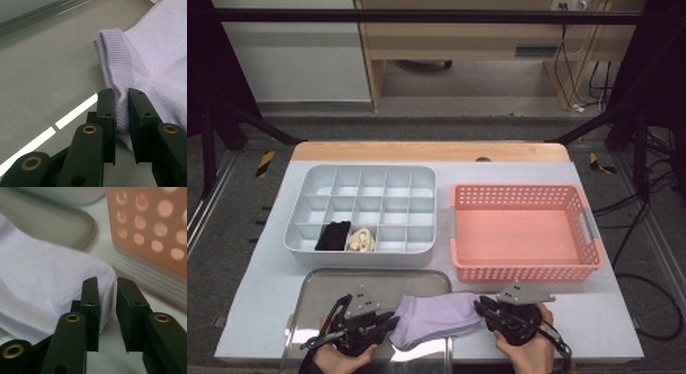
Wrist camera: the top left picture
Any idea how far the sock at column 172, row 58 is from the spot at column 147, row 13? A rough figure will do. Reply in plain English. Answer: About 0.05 m, straight-line.
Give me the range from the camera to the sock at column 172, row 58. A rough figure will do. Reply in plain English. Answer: Roughly 0.13 m from the viewpoint.
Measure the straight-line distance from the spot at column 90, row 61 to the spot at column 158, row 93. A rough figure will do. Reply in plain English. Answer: The distance is about 0.06 m.
